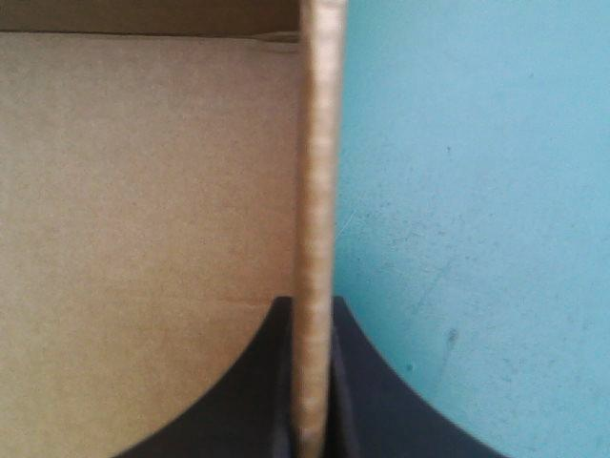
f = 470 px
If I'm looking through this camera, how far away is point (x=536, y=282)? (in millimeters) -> 349 millimeters
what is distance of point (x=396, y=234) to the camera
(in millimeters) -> 375 millimeters
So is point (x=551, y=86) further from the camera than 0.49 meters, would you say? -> no
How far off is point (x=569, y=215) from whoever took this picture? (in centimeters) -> 35.6 centimeters
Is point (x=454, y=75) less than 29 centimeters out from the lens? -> no
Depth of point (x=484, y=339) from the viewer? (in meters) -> 0.346 meters
